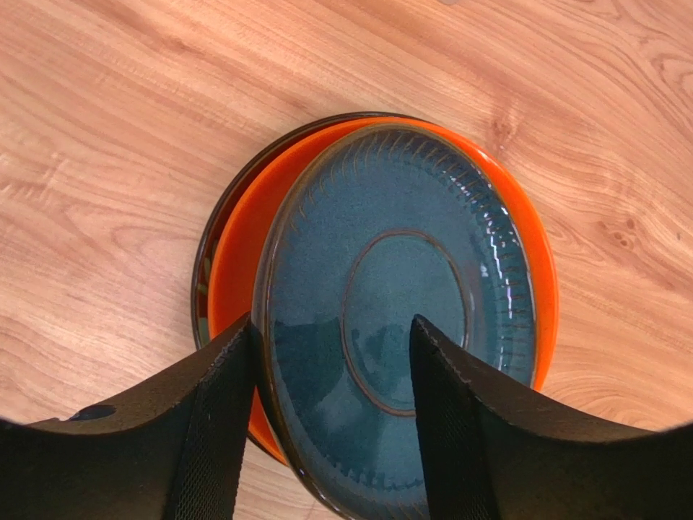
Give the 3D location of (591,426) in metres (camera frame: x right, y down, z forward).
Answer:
(0.034, 0.023, 0.064)

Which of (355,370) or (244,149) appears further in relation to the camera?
(244,149)

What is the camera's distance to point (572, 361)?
248 millimetres

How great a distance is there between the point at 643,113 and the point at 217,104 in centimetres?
23.1

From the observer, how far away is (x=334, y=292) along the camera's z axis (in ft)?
0.528

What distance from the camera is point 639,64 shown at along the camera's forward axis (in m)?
0.264

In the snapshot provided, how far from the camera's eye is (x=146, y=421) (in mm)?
65

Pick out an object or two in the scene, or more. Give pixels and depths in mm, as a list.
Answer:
- orange plate [232, 260]: 177 mm
- grey-teal plate [395, 292]: 177 mm

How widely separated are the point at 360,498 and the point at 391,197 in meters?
0.107

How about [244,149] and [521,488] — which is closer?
[521,488]

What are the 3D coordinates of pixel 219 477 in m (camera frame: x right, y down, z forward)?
(-0.026, 0.045, 0.096)

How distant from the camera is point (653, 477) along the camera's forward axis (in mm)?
40

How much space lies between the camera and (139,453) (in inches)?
2.25

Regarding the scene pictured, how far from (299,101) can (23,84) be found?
0.113m

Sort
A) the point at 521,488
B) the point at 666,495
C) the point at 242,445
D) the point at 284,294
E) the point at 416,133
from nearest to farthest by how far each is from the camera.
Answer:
the point at 666,495, the point at 521,488, the point at 242,445, the point at 284,294, the point at 416,133

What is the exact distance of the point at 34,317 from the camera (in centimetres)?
18.4

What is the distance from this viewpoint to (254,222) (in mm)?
178

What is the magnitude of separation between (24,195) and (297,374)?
5.29 inches
